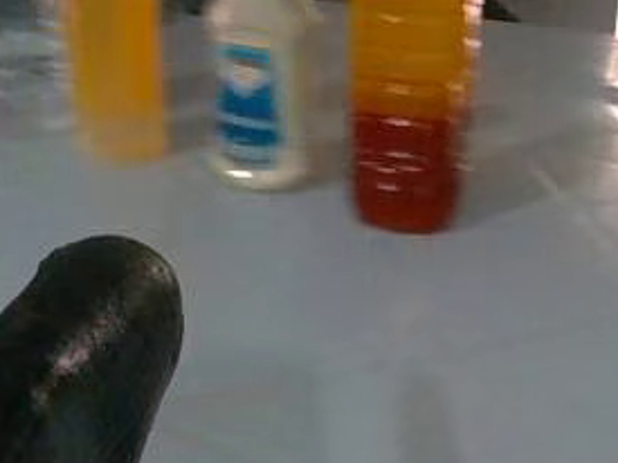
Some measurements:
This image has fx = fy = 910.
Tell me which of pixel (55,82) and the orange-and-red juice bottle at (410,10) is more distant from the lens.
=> Pixel (55,82).
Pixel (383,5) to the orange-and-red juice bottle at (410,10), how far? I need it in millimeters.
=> Roughly 12 mm.
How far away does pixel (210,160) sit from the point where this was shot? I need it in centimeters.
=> Roughly 54.3 cm.
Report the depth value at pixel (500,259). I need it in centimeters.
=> Roughly 42.1 cm.
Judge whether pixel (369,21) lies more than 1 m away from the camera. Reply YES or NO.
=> NO.
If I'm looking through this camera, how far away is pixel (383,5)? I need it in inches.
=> Roughly 15.9 in.
